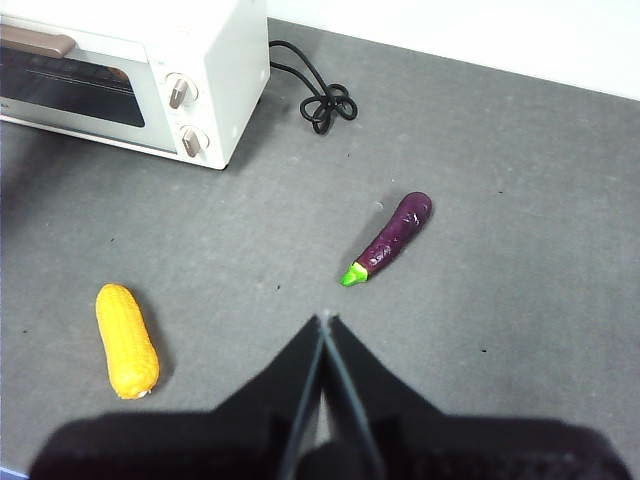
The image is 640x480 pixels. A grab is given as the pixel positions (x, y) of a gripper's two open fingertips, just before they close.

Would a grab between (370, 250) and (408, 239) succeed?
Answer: No

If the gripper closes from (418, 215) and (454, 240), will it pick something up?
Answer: No

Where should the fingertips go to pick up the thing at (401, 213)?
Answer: [[372, 234], [407, 256]]

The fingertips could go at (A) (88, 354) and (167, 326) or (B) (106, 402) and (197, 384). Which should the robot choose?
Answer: A

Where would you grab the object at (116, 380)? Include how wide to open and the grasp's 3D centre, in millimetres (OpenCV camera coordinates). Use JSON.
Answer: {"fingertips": [[98, 352], [158, 329]], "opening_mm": 62, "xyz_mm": [-212, 109, 481]}

